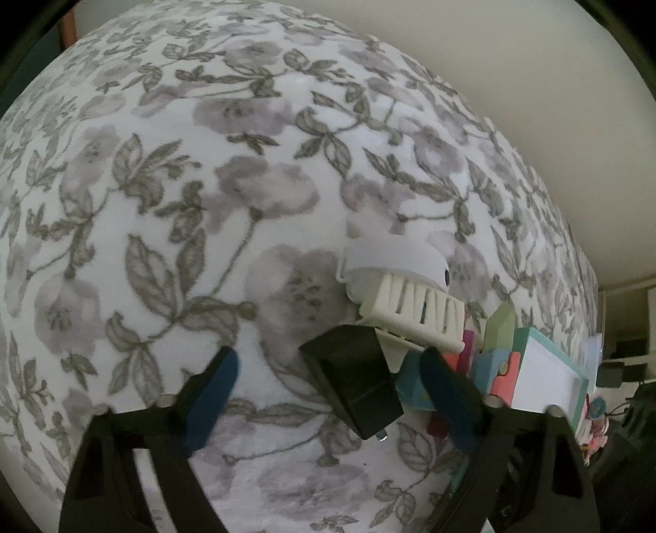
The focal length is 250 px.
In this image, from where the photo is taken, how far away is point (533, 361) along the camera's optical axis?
7.48 inches

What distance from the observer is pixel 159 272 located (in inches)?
4.70

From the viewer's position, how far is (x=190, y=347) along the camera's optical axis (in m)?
0.118

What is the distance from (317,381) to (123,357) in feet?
0.373

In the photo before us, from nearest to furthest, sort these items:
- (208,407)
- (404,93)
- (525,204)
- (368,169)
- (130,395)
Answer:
1. (208,407)
2. (130,395)
3. (368,169)
4. (404,93)
5. (525,204)

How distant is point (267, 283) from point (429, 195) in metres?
0.142

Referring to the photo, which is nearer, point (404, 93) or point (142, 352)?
point (142, 352)

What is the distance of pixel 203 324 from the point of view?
12.3cm

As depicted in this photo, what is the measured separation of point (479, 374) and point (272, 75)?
281 millimetres

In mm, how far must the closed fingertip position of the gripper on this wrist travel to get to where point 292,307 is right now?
29

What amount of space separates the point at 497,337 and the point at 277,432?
0.468 ft

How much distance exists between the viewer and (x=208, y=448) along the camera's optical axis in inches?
4.29

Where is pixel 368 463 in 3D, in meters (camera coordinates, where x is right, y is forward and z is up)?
(0.027, 0.133, -0.119)

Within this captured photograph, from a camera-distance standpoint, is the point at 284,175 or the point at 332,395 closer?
the point at 332,395

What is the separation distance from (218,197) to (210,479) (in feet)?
0.565

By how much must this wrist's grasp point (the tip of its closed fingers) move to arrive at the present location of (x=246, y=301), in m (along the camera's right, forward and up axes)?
(-0.043, 0.001, 0.024)

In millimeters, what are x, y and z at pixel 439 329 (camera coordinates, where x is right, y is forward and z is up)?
(55, 113, -23)

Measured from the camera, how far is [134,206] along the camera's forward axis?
0.390 feet

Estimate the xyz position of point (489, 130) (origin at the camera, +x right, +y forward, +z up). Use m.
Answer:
(0.225, 0.248, 0.209)

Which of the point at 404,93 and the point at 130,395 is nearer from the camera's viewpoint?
the point at 130,395

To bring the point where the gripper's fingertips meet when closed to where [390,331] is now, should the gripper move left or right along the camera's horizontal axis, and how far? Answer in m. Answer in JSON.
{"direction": "right", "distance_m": 0.030}

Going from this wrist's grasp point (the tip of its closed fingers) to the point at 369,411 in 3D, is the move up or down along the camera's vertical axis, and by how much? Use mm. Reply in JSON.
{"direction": "down", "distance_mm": 24}

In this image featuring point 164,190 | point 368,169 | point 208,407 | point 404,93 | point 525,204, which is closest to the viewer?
point 208,407

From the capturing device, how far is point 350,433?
5.28 inches

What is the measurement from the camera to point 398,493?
134 millimetres

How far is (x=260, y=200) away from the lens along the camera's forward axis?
5.64 inches

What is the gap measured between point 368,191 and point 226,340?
132mm
